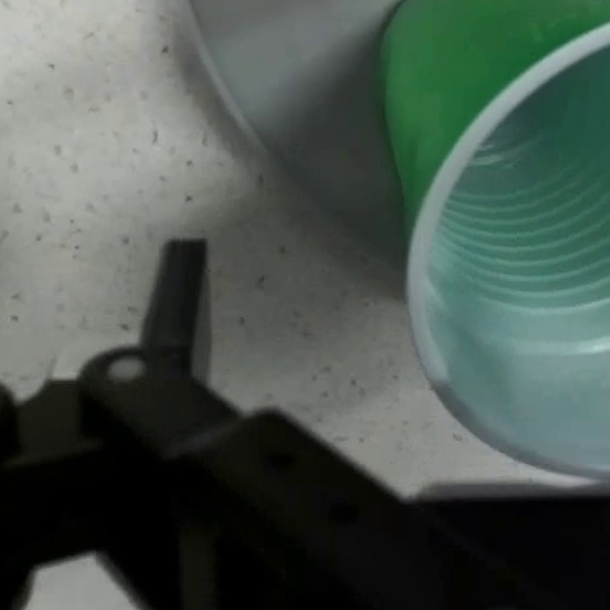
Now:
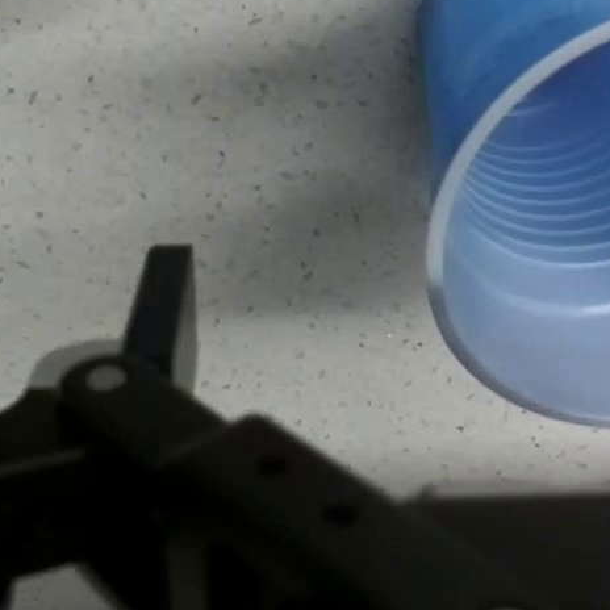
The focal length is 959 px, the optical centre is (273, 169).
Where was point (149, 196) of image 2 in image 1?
out of view
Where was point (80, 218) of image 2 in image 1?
out of view
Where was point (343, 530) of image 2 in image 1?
on the gripper
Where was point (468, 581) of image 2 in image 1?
on the gripper
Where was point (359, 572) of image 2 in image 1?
on the gripper
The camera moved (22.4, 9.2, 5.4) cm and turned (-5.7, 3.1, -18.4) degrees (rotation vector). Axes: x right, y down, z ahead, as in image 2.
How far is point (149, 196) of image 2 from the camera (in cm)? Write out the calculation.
In image 1: out of view, so can't triangulate
Depth by eye ≈ 30.1 cm
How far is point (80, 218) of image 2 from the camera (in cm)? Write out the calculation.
In image 1: out of view, so can't triangulate
Depth by eye ≈ 30.4 cm
